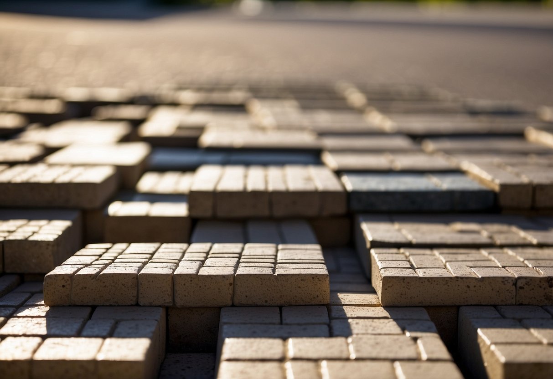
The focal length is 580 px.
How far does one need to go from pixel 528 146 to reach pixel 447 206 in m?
1.86

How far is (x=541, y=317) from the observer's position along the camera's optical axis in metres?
2.64

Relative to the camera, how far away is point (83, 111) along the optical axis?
284 inches

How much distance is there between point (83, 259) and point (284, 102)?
4.88m

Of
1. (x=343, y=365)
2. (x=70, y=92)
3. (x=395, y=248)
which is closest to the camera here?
(x=343, y=365)

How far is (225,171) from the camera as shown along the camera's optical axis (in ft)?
13.3

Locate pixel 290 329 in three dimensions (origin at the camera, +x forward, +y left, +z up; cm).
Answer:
(251, -6, -60)

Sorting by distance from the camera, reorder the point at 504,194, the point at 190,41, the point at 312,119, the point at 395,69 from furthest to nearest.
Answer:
the point at 190,41, the point at 395,69, the point at 312,119, the point at 504,194

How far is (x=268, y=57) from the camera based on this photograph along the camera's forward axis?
51.7 ft

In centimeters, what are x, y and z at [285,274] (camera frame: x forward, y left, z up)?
(268, -4, -39)

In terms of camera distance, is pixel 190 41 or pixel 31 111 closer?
pixel 31 111

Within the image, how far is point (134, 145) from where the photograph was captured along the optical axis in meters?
4.83

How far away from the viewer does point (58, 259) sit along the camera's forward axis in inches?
122

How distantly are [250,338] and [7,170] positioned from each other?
233 centimetres

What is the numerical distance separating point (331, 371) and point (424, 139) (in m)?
3.80

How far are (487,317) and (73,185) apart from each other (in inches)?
95.7

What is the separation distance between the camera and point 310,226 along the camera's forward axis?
3.72 m

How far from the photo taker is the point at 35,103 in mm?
6703

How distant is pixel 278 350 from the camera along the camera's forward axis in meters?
2.32

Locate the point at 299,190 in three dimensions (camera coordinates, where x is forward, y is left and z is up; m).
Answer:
(3.56, -0.14, -0.01)

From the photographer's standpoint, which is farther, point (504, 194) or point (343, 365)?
point (504, 194)

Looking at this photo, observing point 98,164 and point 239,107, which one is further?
point 239,107

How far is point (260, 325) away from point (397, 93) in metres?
6.30
